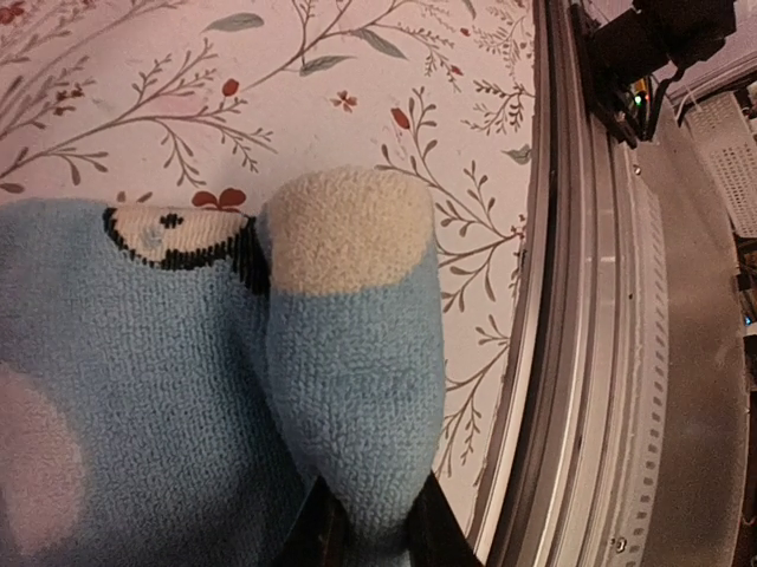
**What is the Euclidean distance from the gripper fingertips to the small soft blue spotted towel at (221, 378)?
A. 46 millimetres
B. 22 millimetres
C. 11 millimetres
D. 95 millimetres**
A.

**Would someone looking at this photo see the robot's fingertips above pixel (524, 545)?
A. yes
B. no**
A.

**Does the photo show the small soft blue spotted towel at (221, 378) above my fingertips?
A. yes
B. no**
A.

